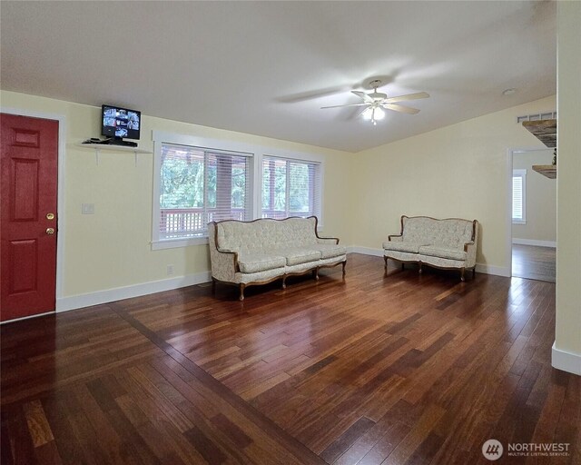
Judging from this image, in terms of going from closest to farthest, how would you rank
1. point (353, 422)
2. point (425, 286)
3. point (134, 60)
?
point (353, 422) → point (134, 60) → point (425, 286)

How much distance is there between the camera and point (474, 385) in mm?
2182

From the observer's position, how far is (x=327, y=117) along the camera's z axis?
4.99 metres

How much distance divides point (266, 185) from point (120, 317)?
326cm

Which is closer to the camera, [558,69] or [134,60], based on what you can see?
[558,69]

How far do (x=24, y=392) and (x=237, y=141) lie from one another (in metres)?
4.02

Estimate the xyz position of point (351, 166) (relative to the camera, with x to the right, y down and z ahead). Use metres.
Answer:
(1.44, -1.54, 7.51)

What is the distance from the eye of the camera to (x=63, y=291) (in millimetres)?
3580

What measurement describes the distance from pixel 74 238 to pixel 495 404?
418 cm

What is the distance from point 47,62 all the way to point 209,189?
249 centimetres

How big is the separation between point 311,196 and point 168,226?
320 centimetres

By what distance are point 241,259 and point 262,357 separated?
6.01ft

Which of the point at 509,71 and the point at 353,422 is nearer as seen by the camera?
the point at 353,422

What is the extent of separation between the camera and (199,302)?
395 centimetres

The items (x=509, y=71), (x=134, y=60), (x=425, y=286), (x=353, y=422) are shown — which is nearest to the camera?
(x=353, y=422)

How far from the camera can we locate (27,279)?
338 centimetres

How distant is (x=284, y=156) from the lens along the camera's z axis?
232 inches

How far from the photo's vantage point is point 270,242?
521cm

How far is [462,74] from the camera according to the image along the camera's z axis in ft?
12.8

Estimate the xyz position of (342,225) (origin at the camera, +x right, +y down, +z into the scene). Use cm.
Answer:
(120, -16, 735)

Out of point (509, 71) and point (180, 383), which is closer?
point (180, 383)

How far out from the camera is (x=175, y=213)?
4.60 meters

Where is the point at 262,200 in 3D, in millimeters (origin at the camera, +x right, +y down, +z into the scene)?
(-485, -564, 5609)
